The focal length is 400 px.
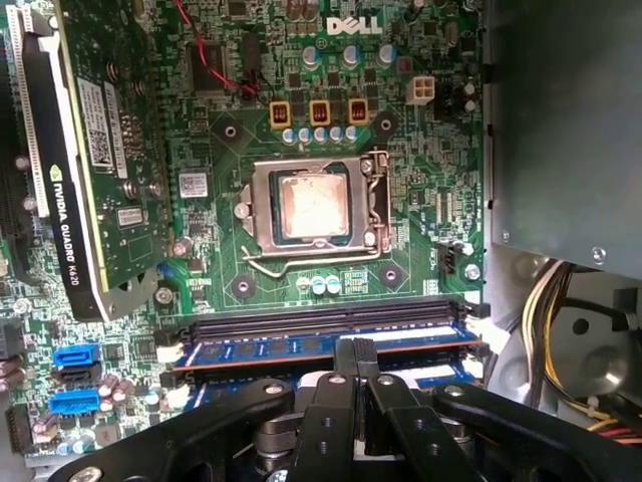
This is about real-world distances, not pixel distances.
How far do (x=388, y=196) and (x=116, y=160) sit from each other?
0.391 feet

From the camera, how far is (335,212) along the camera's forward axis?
19.2 centimetres

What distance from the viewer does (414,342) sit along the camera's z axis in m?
0.175

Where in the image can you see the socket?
[312,206]

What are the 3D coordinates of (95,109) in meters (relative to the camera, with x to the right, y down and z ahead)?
(-0.071, -0.043, 0.124)

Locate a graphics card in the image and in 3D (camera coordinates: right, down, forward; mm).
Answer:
(70, 162), at (-75, -25, 117)

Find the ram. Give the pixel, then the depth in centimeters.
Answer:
(302, 346), 18.6 centimeters

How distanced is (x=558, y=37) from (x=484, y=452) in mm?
153

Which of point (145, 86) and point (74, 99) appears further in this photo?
point (145, 86)

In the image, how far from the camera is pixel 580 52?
14.3 centimetres

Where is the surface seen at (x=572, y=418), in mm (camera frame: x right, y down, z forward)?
(138, 95, 215)

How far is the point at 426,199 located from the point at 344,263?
0.173 feet

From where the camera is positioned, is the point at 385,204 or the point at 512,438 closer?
the point at 512,438

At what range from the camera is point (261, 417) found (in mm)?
106

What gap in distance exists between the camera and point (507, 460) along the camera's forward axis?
98 mm

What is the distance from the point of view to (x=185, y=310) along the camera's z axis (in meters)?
0.197

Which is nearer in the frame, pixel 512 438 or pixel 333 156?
pixel 512 438

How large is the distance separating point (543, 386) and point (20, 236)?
28.5 centimetres

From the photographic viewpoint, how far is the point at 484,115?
0.205 meters

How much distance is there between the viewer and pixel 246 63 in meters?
0.182
